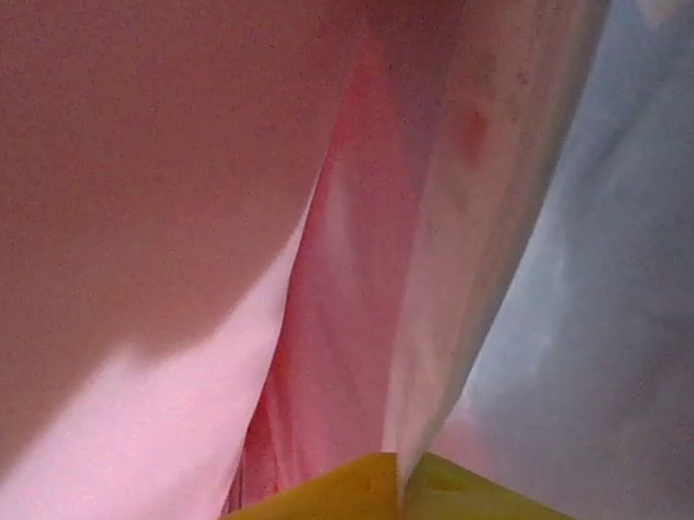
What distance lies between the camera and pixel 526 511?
2.76 inches

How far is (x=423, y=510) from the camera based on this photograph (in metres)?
0.07

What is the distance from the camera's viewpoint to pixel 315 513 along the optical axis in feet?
0.24

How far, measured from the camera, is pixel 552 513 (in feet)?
0.23

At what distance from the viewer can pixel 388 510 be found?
0.07 metres

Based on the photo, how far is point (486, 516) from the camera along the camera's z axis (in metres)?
0.07

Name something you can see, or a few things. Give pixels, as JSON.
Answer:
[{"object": "backpack", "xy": [111, 140]}]

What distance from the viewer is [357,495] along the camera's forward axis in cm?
7.7
